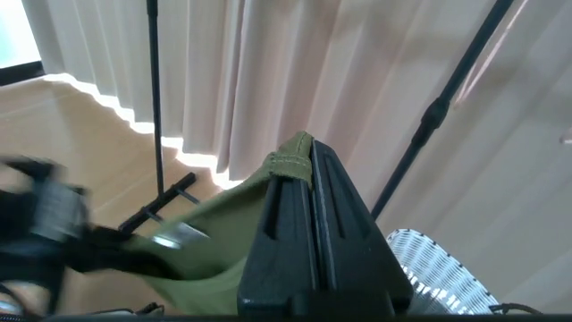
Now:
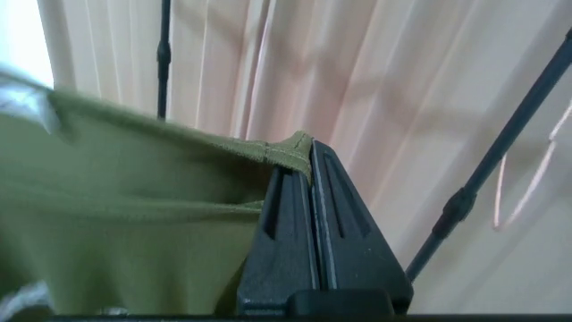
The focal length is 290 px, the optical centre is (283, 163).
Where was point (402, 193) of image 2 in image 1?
[389, 121]
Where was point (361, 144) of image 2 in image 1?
[350, 74]
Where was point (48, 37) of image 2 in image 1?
out of view
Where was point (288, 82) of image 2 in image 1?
[277, 14]
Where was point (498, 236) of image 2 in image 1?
[474, 155]
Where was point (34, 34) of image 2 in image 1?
out of view
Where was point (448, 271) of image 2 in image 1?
[429, 191]
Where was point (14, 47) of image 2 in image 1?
out of view
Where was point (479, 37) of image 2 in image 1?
out of view
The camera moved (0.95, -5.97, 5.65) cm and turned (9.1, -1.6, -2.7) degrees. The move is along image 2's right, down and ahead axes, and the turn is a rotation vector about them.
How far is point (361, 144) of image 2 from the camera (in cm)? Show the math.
Match in image 1: (350, 74)
Lens distortion: small
Without the rotation = (350, 74) rotated by (-9.1, 1.6, 2.7) degrees = (359, 125)
Shift in y = 125 − 144 = -19 px
Pixels from centre = 125 − 163 = -38 px
Depth = (focal length × move down − pixels from centre × move ahead) / shift = (290 × (-5.97) − (-38) × 5.65) / (-19) = (-1731.3 − (-214.7)) / (-19) = -1516.6 / (-19) = 79.8 cm
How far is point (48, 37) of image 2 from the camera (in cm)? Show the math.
Match in image 1: out of view, so can't triangulate
Depth by eye ≈ 114.3 cm
